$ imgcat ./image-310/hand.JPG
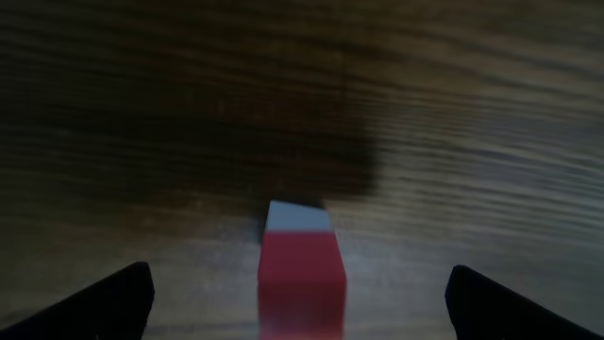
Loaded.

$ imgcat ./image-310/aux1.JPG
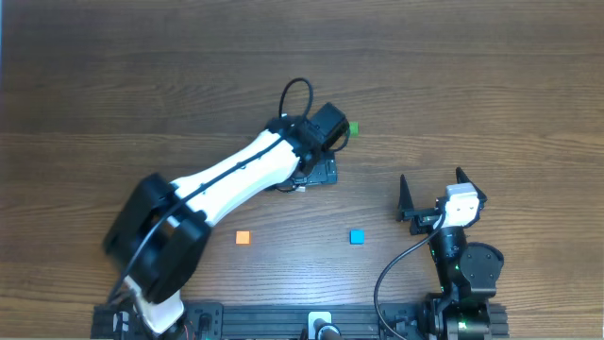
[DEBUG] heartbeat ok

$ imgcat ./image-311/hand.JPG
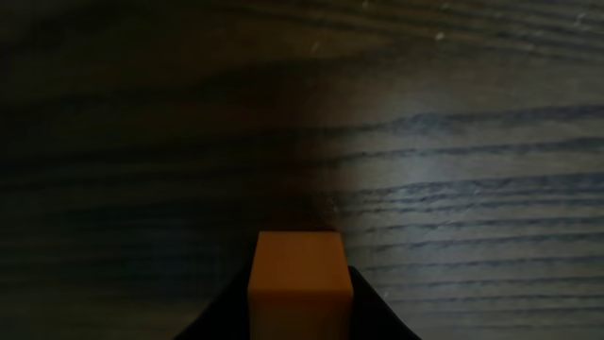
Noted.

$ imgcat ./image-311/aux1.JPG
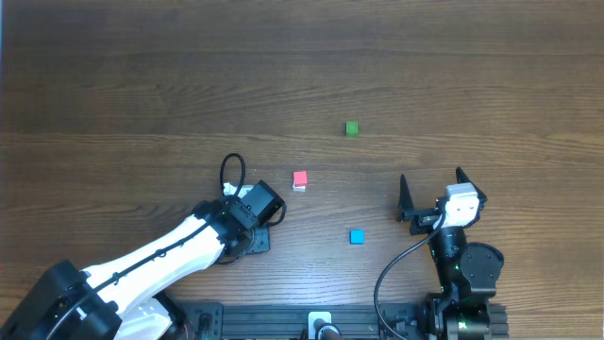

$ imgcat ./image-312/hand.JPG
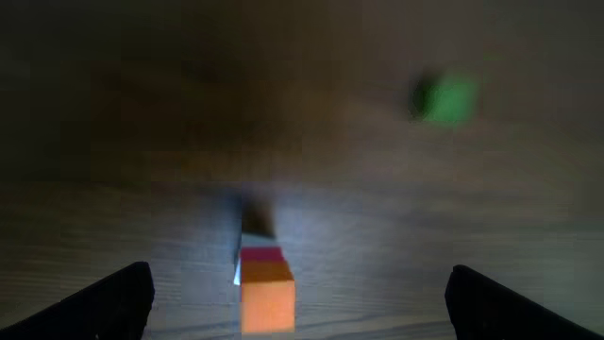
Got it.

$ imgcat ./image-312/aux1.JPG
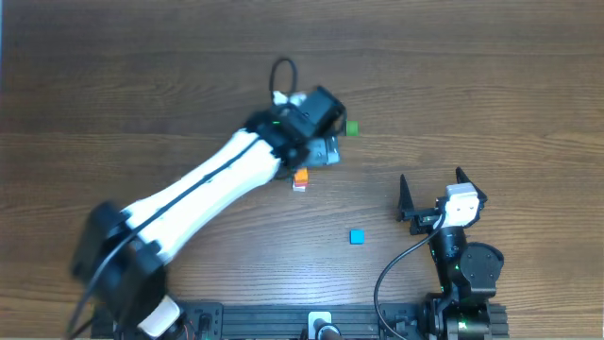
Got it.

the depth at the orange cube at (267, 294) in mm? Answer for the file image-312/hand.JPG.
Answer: Depth: 139 mm.
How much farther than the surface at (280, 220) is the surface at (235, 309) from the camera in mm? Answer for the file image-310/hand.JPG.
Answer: Around 32 mm, I think.
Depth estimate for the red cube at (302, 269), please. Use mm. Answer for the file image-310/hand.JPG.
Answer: Roughly 87 mm from the viewpoint.
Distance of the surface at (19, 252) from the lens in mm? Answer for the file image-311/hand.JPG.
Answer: The camera is 95 mm from the surface at (19, 252).
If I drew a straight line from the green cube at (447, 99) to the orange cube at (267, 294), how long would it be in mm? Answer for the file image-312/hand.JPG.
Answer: Best guess: 169 mm.
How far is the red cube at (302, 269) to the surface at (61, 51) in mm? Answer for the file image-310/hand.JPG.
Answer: Somewhere around 119 mm.
